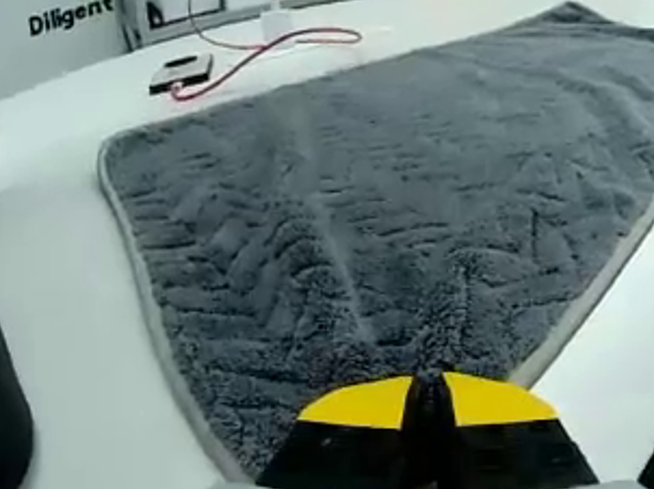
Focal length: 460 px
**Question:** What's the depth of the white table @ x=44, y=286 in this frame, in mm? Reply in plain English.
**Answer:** Around 203 mm.

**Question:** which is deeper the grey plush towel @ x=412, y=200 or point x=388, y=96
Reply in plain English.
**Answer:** Looks like point x=388, y=96.

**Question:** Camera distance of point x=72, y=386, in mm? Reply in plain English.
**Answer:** 148 mm or so.

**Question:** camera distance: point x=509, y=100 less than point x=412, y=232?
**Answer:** No.

